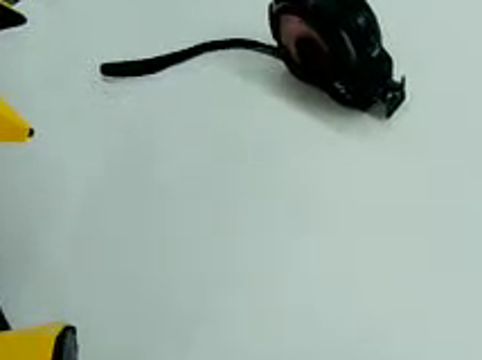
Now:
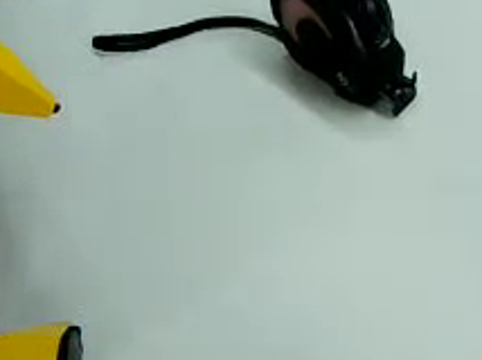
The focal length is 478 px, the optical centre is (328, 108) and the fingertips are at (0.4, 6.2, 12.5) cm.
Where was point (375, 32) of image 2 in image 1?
[366, 43]
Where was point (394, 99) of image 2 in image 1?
[386, 102]
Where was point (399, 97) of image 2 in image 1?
[391, 100]
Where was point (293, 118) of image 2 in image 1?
[294, 129]
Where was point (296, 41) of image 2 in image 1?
[294, 57]
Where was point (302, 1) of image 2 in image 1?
[300, 19]
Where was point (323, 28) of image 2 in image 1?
[320, 43]
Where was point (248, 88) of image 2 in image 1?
[250, 104]
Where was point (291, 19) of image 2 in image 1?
[290, 37]
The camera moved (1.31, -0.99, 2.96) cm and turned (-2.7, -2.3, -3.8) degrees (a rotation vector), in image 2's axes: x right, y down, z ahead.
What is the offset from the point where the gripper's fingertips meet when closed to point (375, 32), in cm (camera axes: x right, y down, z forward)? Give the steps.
In image 1: (366, 43)
Lens distortion: small
Without the rotation = (366, 43) rotated by (2.7, 2.3, 3.8) degrees = (391, 23)
Shift in x = 391 - 375 = 16 px
Pixels from centre = 391 - 328 = 63 px
Depth = (focal length * move right - pixels from centre * move ahead) / shift = (478 * 1.31 - 63 * 2.96) / 16 = (626.18 - 186.48) / 16 = 439.7 / 16 = 27.5 cm
Right of the camera = (x - centre x) * depth / focal length = (375 - 328) * 27.5 / 478 = 2.7 cm
Down from the camera = (y - centre y) * depth / focal length = (32 - 108) * 27.5 / 478 = -4.4 cm
From the fingertips = (right, down, depth) - fingertips = (2.7, -4.4, 27.5) - (0.4, 6.2, 12.5) = (2.3, -10.6, 15.0) cm
Between the fingers? no
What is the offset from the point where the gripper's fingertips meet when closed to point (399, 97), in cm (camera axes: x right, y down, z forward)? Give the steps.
In image 1: (391, 100)
Lens distortion: too large to triangulate
Estimated depth ≈ 30.0 cm
Right of the camera = (x - centre x) * depth / focal length = (399 - 328) * 30.0 / 478 = 4.5 cm
Down from the camera = (y - centre y) * depth / focal length = (97 - 108) * 30.0 / 478 = -0.7 cm
From the fingertips = (right, down, depth) - fingertips = (4.5, -0.7, 30.0) - (0.4, 6.2, 12.5) = (4.1, -6.9, 17.5) cm
Between the fingers? no
